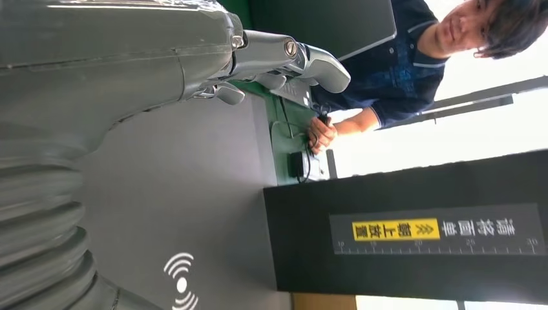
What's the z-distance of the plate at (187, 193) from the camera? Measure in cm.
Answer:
27.7cm.
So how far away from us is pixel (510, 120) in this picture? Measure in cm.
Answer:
241.1cm.
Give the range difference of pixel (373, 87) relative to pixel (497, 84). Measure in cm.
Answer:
-134.5cm.
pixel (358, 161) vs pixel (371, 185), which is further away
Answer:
Pixel (358, 161).
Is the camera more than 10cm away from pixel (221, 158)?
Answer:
Yes.
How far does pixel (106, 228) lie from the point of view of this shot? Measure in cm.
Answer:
19.8cm.
